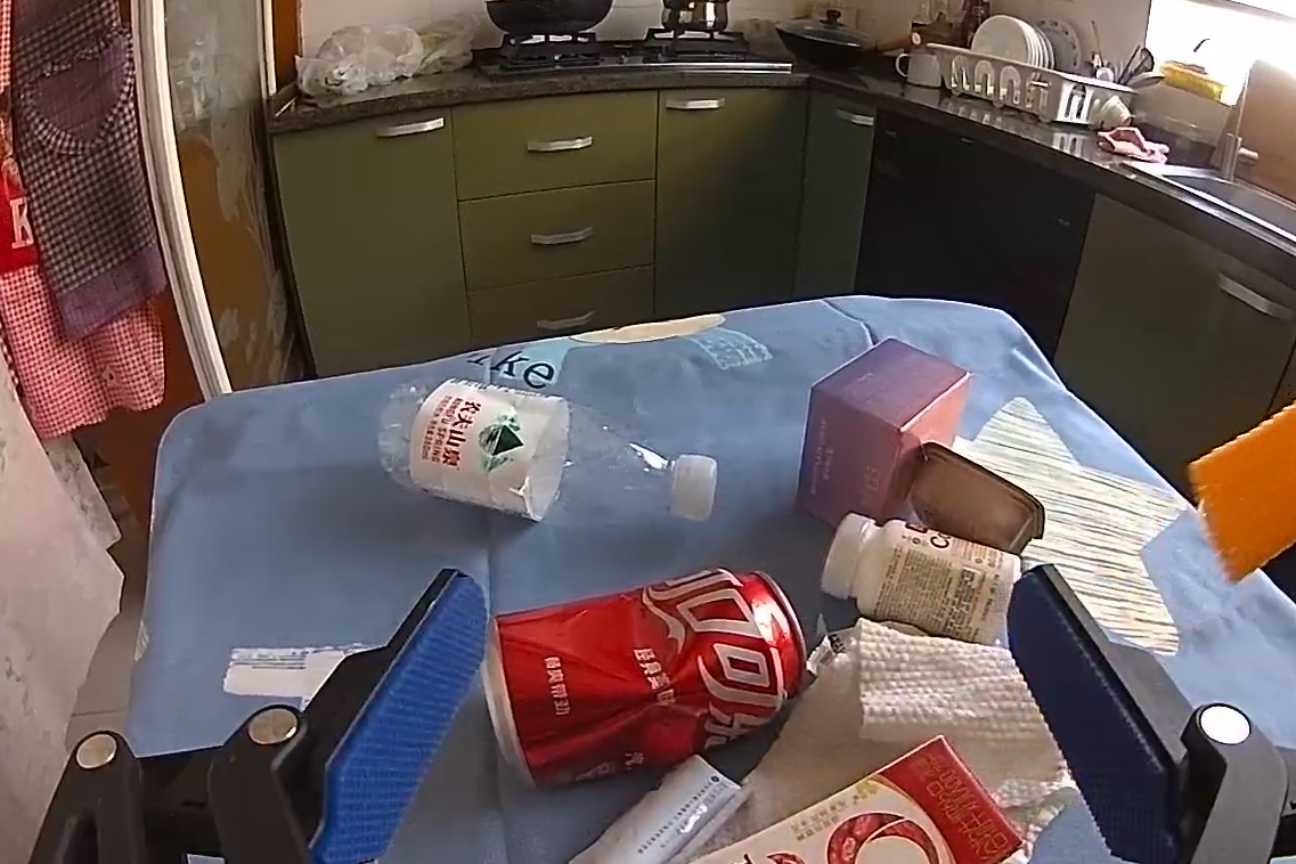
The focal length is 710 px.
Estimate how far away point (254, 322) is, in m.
1.05
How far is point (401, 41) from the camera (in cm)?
143.2
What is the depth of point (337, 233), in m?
1.31
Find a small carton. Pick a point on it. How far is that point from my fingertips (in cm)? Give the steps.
Where the fingertips would meet: at (738, 578), depth ≈ 13.1 cm
Small carton: at (873, 410), depth ≈ 32.6 cm
Forward = object depth - fingertip depth = 32.6 - 13.1 = 19.5 cm
Right of the fingertips ≈ 6.3 cm
Down from the fingertips ≈ -2.7 cm
Total distance = √(forward² + right² + down²) = √(19.5² + 6.3² + (-2.7)²) = 20.7 cm
